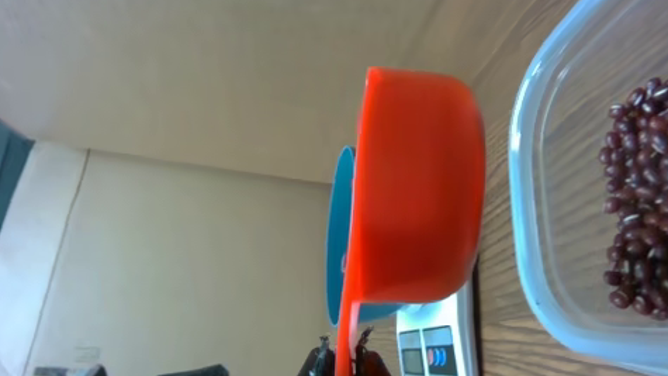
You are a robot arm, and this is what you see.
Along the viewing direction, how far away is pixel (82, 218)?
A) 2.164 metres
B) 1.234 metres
B)
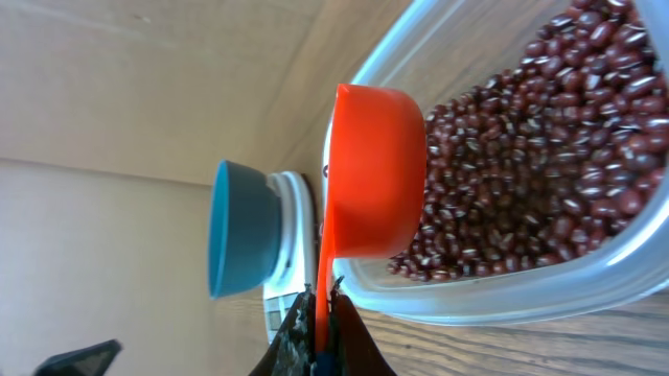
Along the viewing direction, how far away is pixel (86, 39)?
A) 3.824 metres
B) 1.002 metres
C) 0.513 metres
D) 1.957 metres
C)
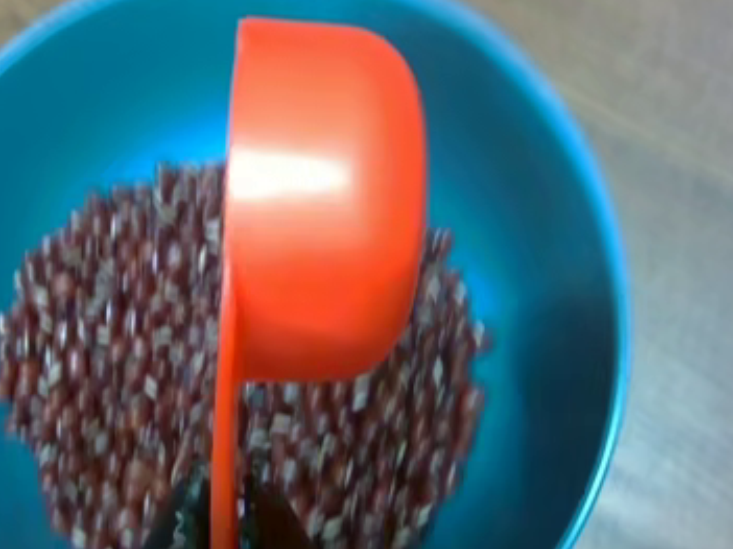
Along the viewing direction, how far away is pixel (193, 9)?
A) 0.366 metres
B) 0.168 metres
B)
